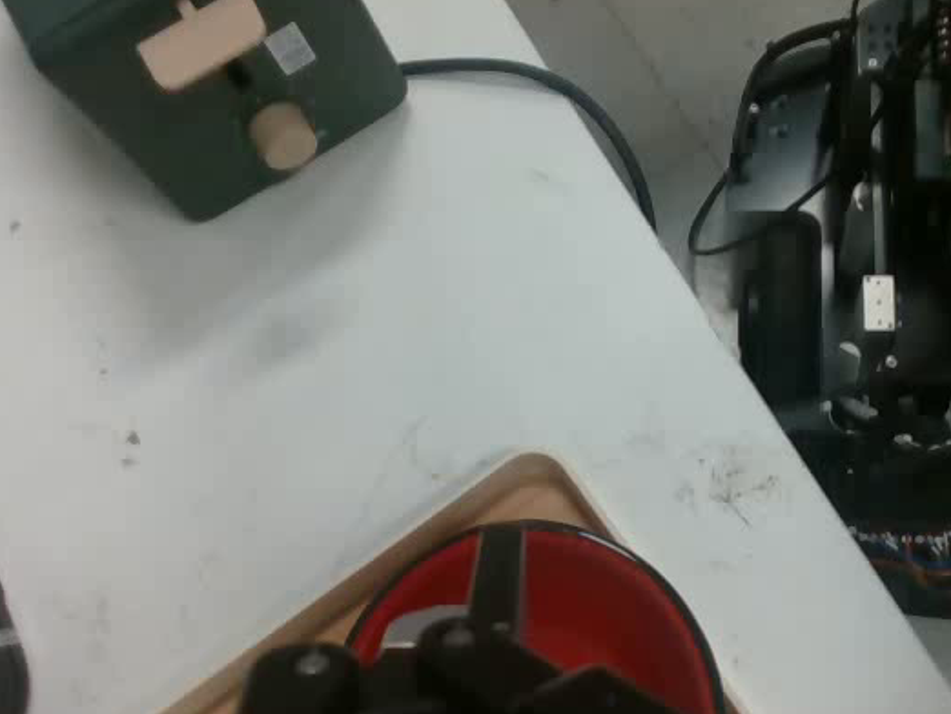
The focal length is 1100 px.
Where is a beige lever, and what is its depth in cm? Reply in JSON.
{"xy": [210, 37], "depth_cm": 44.3}
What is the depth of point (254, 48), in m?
0.45
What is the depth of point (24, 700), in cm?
51.3
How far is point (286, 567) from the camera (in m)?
0.52
